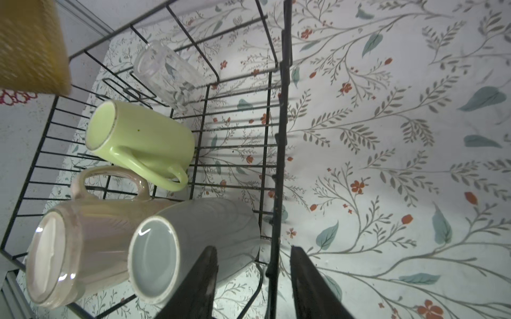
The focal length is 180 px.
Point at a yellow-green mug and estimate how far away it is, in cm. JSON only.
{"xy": [132, 136], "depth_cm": 19.4}
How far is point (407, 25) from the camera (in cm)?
20.8
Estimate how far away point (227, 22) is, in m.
0.348
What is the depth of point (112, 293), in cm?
31.0
